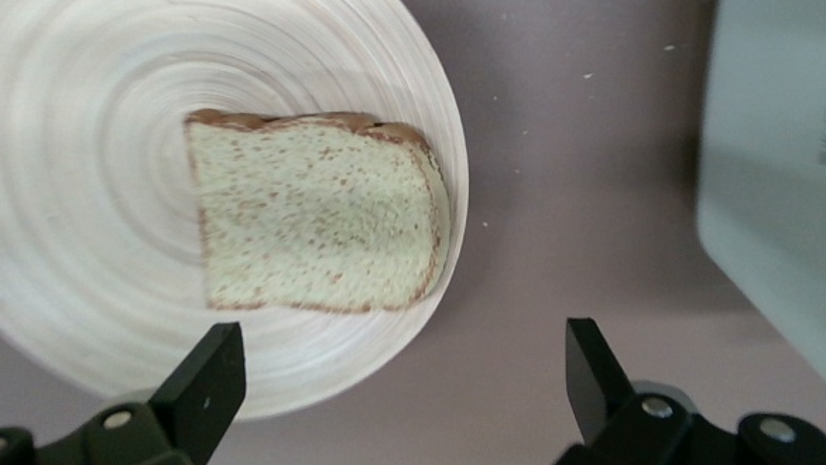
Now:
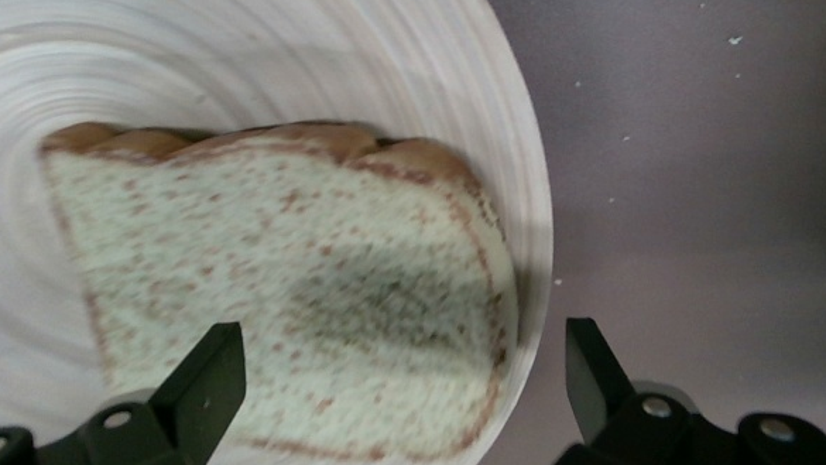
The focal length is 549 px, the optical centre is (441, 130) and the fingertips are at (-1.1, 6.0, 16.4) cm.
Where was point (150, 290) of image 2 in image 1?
[238, 206]
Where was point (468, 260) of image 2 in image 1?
[420, 186]
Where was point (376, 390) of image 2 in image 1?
[367, 267]
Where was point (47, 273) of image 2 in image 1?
[170, 201]
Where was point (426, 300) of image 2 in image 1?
[397, 210]
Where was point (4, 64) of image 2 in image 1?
[165, 72]
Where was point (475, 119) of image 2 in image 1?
[427, 112]
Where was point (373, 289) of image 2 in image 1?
[368, 204]
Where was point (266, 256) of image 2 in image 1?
[309, 185]
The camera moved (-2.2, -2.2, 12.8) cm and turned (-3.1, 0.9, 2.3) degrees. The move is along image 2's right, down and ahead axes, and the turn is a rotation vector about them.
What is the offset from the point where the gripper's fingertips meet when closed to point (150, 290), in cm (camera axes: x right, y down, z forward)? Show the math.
Match in image 1: (238, 206)
Lens distortion: small
Corrected for the turn = (238, 206) rotated by (3.1, -0.9, -2.3) degrees = (232, 185)
Parallax in y = 185 - 290 = -105 px
Pixels from centre = 185 - 130 = 55 px
Depth = (focal length * move down - pixels from centre * move ahead) / parallax = (549 * (-2.2) - 55 * 12.8) / (-105) = (-1207.8 - 704) / (-105) = -1911.8 / (-105) = 18.2 cm
Right of the camera ≈ -9.8 cm
Down from the camera ≈ 5.4 cm
From the fingertips = (right, down, depth) - fingertips = (-9.8, 5.4, 18.2) - (-1.1, 6.0, 16.4) = (-8.7, -0.6, 1.8) cm
Would the fingertips close on that exact spot? no
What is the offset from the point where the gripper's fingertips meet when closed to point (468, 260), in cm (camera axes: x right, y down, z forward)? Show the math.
Match in image 1: (420, 186)
Lens distortion: small
Corrected for the turn = (420, 186) rotated by (3.1, -0.9, -2.3) degrees = (413, 157)
Parallax in y = 157 - 260 = -103 px
Pixels from centre = 157 - 130 = 27 px
Depth = (focal length * move down - pixels from centre * move ahead) / parallax = (549 * (-2.2) - 27 * 12.8) / (-103) = (-1207.8 - 345.6) / (-103) = -1553.4 / (-103) = 15.1 cm
Right of the camera = (x - centre x) * depth / focal length = (468 - 441) * 15.1 / 549 = 0.7 cm
Down from the camera = (y - centre y) * depth / focal length = (260 - 130) * 15.1 / 549 = 3.6 cm
From the fingertips = (right, down, depth) - fingertips = (0.7, 3.6, 15.1) - (-1.1, 6.0, 16.4) = (1.8, -2.4, -1.3) cm
Would the fingertips close on that exact spot? no
